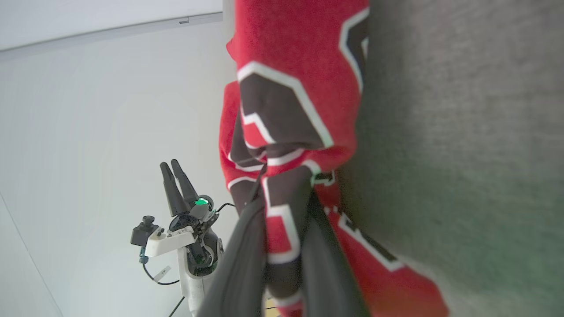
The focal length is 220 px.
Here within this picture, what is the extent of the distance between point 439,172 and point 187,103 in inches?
36.18

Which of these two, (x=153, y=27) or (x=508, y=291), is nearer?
(x=508, y=291)

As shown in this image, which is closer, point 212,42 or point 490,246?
point 490,246

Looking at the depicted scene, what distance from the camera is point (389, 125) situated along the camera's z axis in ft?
0.301

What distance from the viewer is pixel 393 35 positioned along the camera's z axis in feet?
0.248

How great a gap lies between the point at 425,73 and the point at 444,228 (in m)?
0.060

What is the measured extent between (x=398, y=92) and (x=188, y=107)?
2.935 ft

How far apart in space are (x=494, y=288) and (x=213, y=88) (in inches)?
37.67

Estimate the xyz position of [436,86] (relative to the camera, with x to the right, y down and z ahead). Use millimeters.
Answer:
(50, -22, 68)

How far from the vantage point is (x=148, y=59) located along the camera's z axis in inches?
32.64

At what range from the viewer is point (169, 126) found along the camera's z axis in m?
0.833

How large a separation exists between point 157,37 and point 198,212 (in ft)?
2.619

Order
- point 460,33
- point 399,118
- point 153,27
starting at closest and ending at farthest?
point 460,33 → point 399,118 → point 153,27

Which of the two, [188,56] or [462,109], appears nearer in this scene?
[462,109]

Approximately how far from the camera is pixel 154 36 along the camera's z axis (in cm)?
81.7

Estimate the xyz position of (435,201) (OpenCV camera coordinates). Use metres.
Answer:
(0.060, 0.017, 0.082)

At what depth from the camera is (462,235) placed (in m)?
0.077

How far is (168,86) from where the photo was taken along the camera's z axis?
85.3 centimetres

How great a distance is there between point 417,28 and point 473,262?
0.276ft

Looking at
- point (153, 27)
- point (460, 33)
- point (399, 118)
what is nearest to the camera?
point (460, 33)

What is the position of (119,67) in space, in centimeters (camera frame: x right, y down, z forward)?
(-61.1, -33.7, 79.9)

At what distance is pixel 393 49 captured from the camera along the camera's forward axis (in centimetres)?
7.7

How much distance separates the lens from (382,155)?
0.331 ft
